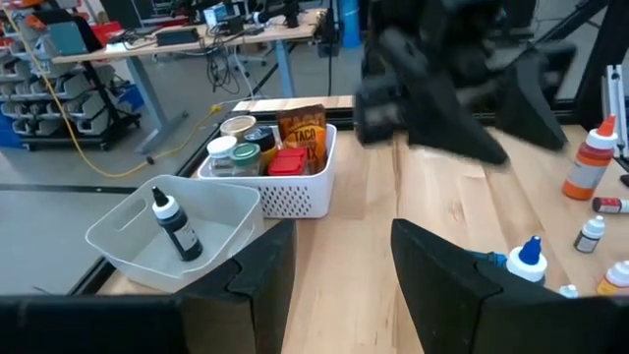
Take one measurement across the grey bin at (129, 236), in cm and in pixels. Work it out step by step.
Real size ≈ 19.0 cm
Opposite edges: (112, 265), (247, 187)
Apparent size = sqrt((247 - 112)^2 + (265 - 187)^2) = 156 px
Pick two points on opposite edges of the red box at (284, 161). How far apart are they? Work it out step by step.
Real size ≈ 5.0 cm
Opposite edges: (271, 161), (306, 161)
Apparent size = 306 - 271 = 35 px
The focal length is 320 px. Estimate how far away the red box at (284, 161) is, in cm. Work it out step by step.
Distance from the camera = focal length * real size / apparent size = 320 * 5.0 / 35 = 45.7 cm
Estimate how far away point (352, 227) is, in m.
0.453
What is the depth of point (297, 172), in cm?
43.9
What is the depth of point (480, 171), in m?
0.514
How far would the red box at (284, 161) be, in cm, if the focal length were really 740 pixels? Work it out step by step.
Distance from the camera = focal length * real size / apparent size = 740 * 5.0 / 35 = 105.7 cm
